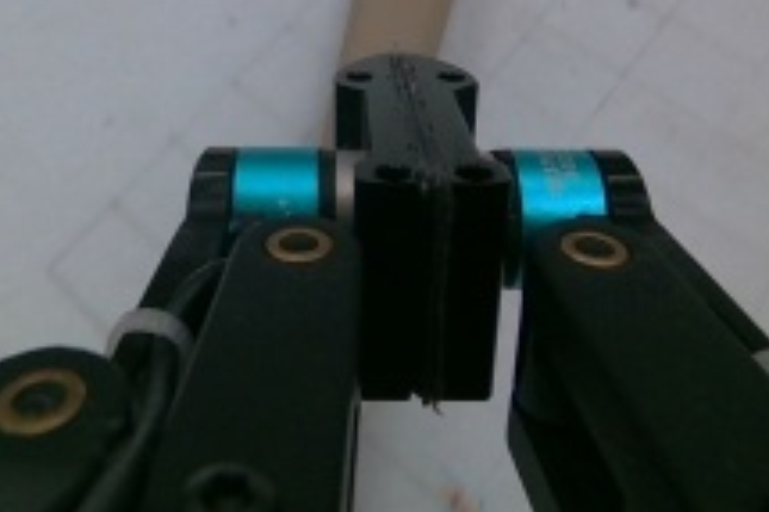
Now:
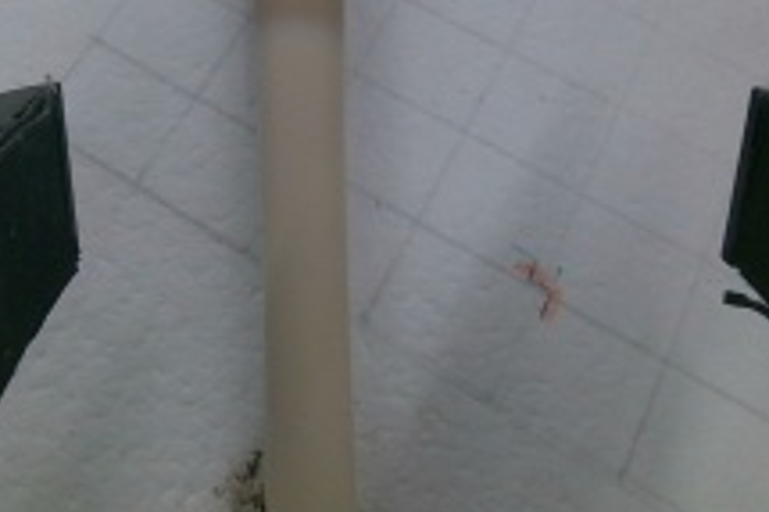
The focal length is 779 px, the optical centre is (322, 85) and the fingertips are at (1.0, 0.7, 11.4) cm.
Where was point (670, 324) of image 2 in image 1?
out of view
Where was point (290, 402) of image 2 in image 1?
out of view
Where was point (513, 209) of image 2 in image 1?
[451, 433]
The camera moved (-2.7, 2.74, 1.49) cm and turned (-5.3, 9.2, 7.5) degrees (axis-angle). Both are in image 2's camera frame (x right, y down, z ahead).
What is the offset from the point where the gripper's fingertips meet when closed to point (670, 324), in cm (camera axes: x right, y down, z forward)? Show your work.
In image 1: out of view, so can't triangulate
Estimated depth ≈ 13.3 cm
Right of the camera = (x − centre x) × depth ÷ focal length = (670 − 322) × 13.3 ÷ 779 = 5.9 cm
Down from the camera = (y − centre y) × depth ÷ focal length = (324 − 85) × 13.3 ÷ 779 = 4.1 cm
From the fingertips = (right, down, depth) − fingertips = (5.9, 4.1, 13.3) − (1.0, 0.7, 11.4) = (4.9, 3.4, 1.9) cm
If I closed now, would that point be between the fingertips? no
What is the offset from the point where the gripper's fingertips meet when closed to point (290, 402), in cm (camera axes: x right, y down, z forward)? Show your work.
In image 1: out of view, so can't triangulate
Estimated depth ≈ 12.3 cm
Right of the camera = (x − centre x) × depth ÷ focal length = (290 − 322) × 12.3 ÷ 779 = -0.5 cm
Down from the camera = (y − centre y) × depth ÷ focal length = (402 − 85) × 12.3 ÷ 779 = 5.0 cm
From the fingertips = (right, down, depth) − fingertips = (-0.5, 5.0, 12.3) − (1.0, 0.7, 11.4) = (-1.5, 4.3, 0.9) cm
If I closed now, would that point be between the fingertips? no
